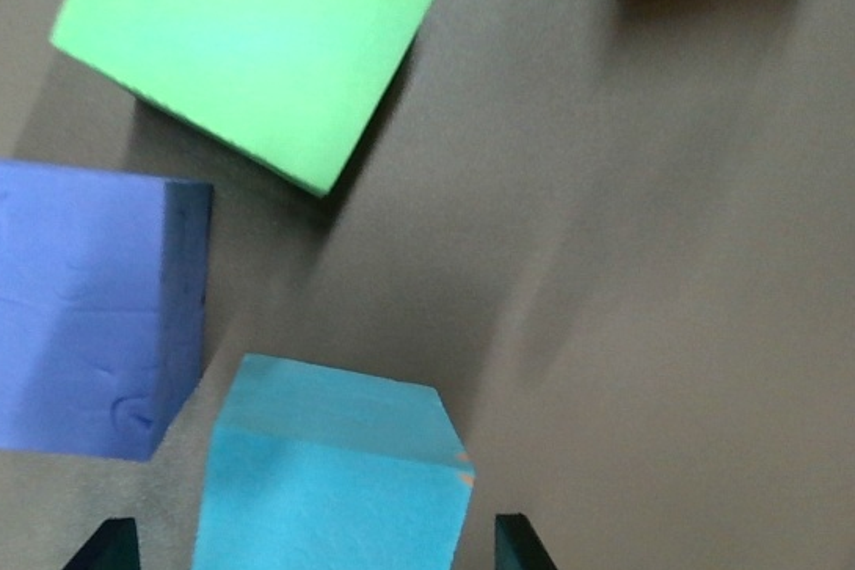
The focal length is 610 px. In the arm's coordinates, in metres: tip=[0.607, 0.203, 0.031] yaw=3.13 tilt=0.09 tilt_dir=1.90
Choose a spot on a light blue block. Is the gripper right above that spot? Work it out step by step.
Light blue block: at (323, 537)
Going straight down, the gripper lands at: (318, 525)
Gap right in the picture ≈ 0.002 m
Gap up in the picture ≈ 0.011 m
Picture right, in the arm's axes = (cos(yaw), sin(yaw)) = (cos(3.13), sin(3.13)) = (-1.000, 0.012)
Picture up, in the arm's axes = (-sin(yaw), cos(yaw)) = (-0.012, -1.000)
Move = gap right × picture right + gap up × picture up = 0.002 × (-1.000, 0.012) + 0.011 × (-0.012, -1.000) = (-0.002, -0.011) m
New position = tip + move = (0.607, 0.203) + (-0.002, -0.011) = (0.605, 0.192) m
Length of the move = √((-0.002)² + (-0.011)²) = 0.011 m
Lined up (within 0.02 m)? 0.011 < 0.02, so yes
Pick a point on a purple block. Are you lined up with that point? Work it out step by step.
Purple block: at (25, 310)
Going straight down, the gripper lands at: (318, 525)
Gap right in the picture ≈ -0.058 m
Gap up in the picture ≈ 0.065 m
Picture right, in the arm's axes = (cos(yaw), sin(yaw)) = (cos(3.13), sin(3.13)) = (-1.000, 0.012)
Picture up, in the arm's axes = (-sin(yaw), cos(yaw)) = (-0.012, -1.000)
Move = gap right × picture right + gap up × picture up = -0.058 × (-1.000, 0.012) + 0.065 × (-0.012, -1.000) = (0.057, -0.066) m
New position = tip + move = (0.607, 0.203) + (0.057, -0.066) = (0.664, 0.137) m
Length of the move = √(0.057² + (-0.066)²) = 0.087 m
Lined up (within 0.02 m)? 0.087 ≥ 0.02, so no
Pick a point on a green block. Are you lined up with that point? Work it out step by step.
Green block: at (253, 43)
Going straight down, the gripper lands at: (318, 525)
Gap right in the picture ≈ -0.008 m
Gap up in the picture ≈ 0.117 m
Picture right, in the arm's axes = (cos(yaw), sin(yaw)) = (cos(3.13), sin(3.13)) = (-1.000, 0.012)
Picture up, in the arm's axes = (-sin(yaw), cos(yaw)) = (-0.012, -1.000)
Move = gap right × picture right + gap up × picture up = -0.008 × (-1.000, 0.012) + 0.117 × (-0.012, -1.000) = (0.007, -0.117) m
New position = tip + move = (0.607, 0.203) + (0.007, -0.117) = (0.614, 0.086) m
Length of the move = √(0.007² + (-0.117)²) = 0.117 m
Lined up (within 0.02 m)? 0.117 ≥ 0.02, so no
